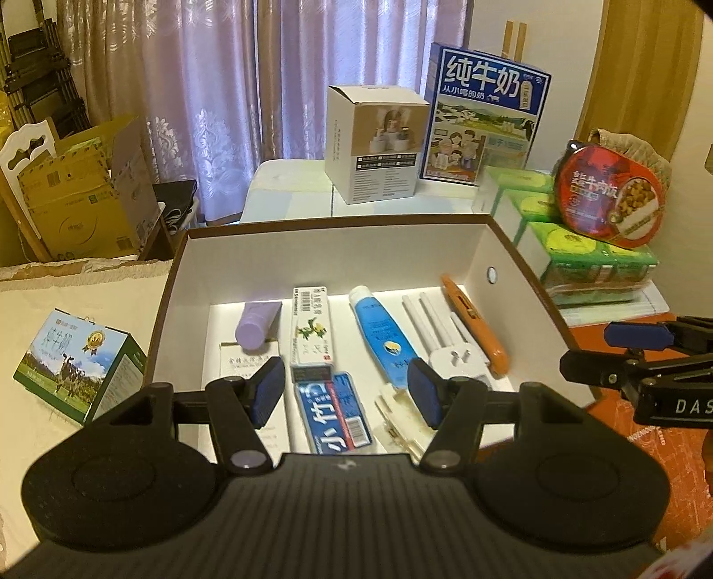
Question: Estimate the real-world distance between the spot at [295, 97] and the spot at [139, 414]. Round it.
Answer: Around 148 cm.

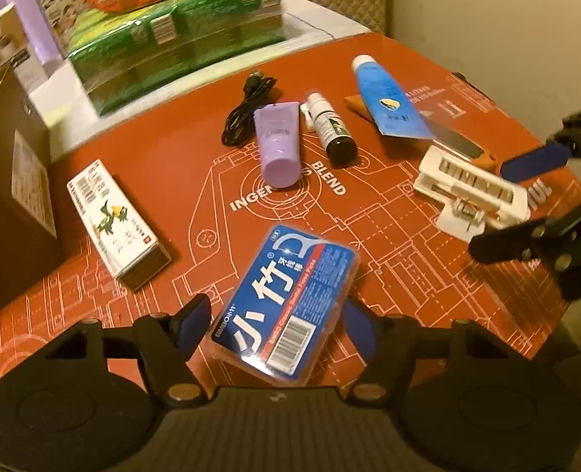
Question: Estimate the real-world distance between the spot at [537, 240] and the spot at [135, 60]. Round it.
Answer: Around 39 cm.

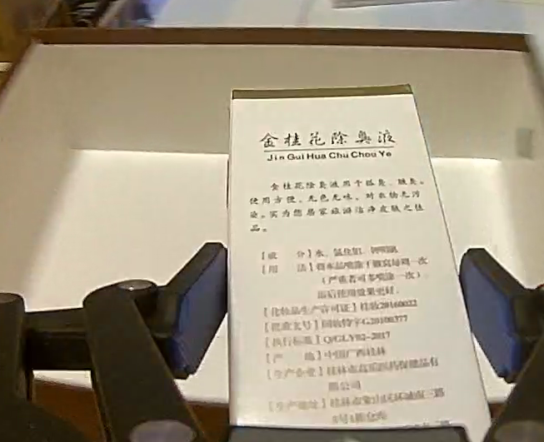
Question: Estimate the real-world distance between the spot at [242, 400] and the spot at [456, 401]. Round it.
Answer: Around 5 cm.

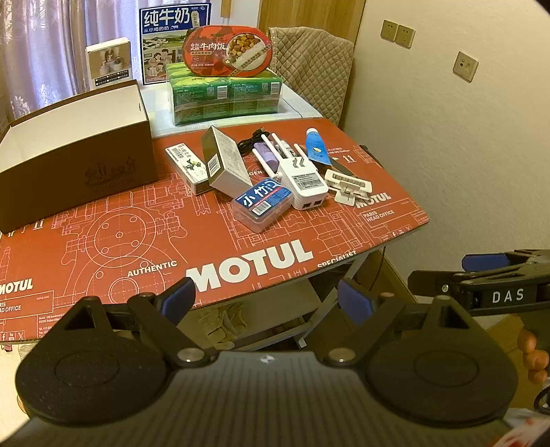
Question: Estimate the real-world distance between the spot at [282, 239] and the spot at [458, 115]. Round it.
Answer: Around 83 cm.

